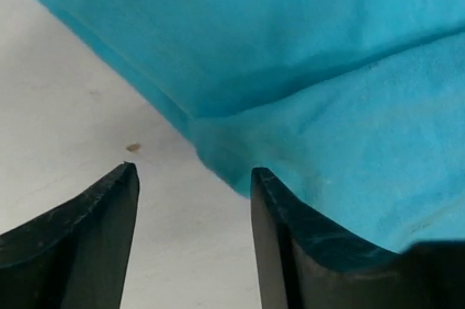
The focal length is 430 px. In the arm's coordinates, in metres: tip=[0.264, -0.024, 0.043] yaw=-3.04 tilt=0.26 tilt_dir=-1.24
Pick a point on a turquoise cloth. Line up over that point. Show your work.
Turquoise cloth: pixel (346, 27)
Spot straight below the gripper: (199, 129)
Offset right in the picture ~ 0.051 m
Offset up in the picture ~ 0.043 m
Picture right, in the arm's axes = (cos(yaw), sin(yaw)) = (cos(-3.04), sin(-3.04)) = (-0.995, -0.101)
Picture up, in the arm's axes = (-sin(yaw), cos(yaw)) = (0.101, -0.995)
Move = offset right * picture right + offset up * picture up = 0.051 * (-0.995, -0.101) + 0.043 * (0.101, -0.995) = (-0.046, -0.048) m
New position = tip + move = (0.264, -0.024) + (-0.046, -0.048) = (0.218, -0.072) m
Length of the move = sqrt((-0.046)**2 + (-0.048)**2) = 0.066 m
Already lined up (within 0.02 m)? 0.066 >= 0.02, so no
